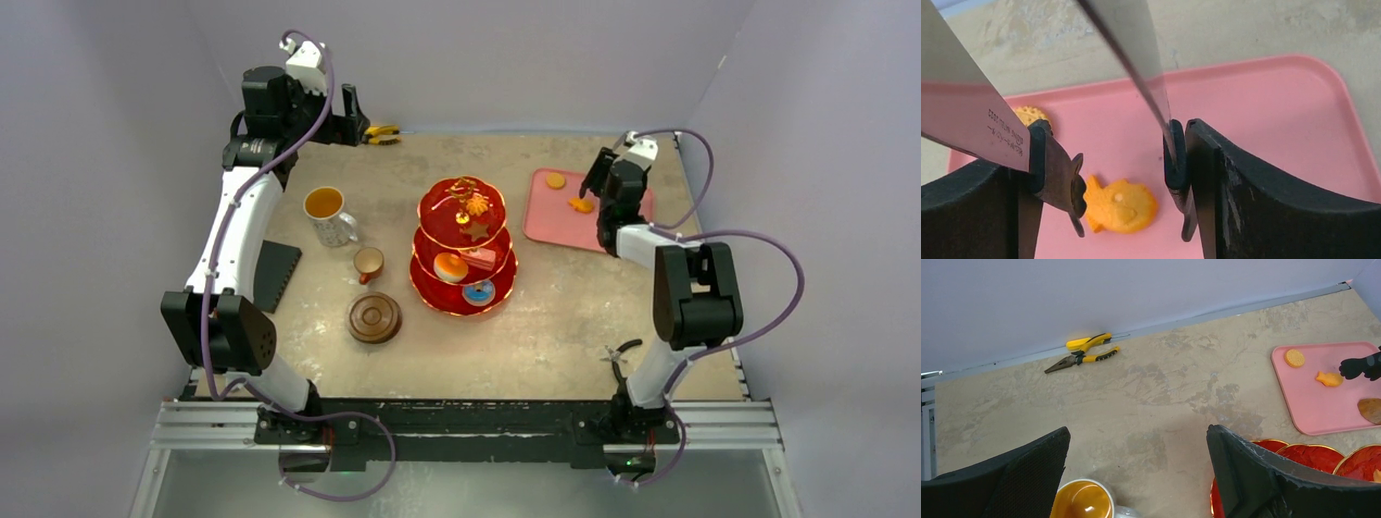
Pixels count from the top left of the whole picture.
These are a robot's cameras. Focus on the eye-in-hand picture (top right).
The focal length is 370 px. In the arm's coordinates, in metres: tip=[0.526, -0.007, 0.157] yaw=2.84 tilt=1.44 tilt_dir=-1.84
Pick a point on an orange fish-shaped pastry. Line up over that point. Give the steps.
Orange fish-shaped pastry: pixel (1120, 205)
Spot straight below the gripper: (1157, 198)
Error right in the picture: about -0.024 m
Error up in the picture: about -0.004 m
Picture right, in the arm's axes = (cos(yaw), sin(yaw)) = (cos(2.84), sin(2.84)) = (-0.955, 0.297)
Picture up, in the arm's axes = (-sin(yaw), cos(yaw)) = (-0.297, -0.955)
Move = error right * picture right + error up * picture up = -0.024 * (-0.955, 0.297) + (-0.004) * (-0.297, -0.955) = (0.024, -0.003) m
Target = tip + move = (0.526, -0.007) + (0.024, -0.003) = (0.550, -0.010) m
Length of the move = sqrt(0.024^2 + (-0.003)^2) = 0.024 m
Lined up to begin with (within 0.02 m)? 0.024 >= 0.02, so no
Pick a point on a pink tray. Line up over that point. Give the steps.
Pink tray: pixel (1282, 108)
Spot straight below the gripper: (1157, 198)
Error right in the picture: about 0.096 m
Error up in the picture: about 0.062 m
Picture right, in the arm's axes = (cos(yaw), sin(yaw)) = (cos(2.84), sin(2.84)) = (-0.955, 0.297)
Picture up, in the arm's axes = (-sin(yaw), cos(yaw)) = (-0.297, -0.955)
Move = error right * picture right + error up * picture up = 0.096 * (-0.955, 0.297) + 0.062 * (-0.297, -0.955) = (-0.110, -0.031) m
Target = tip + move = (0.526, -0.007) + (-0.110, -0.031) = (0.416, -0.038) m
Length of the move = sqrt((-0.110)^2 + (-0.031)^2) = 0.114 m
Lined up to begin with (within 0.02 m)? 0.114 >= 0.02, so no
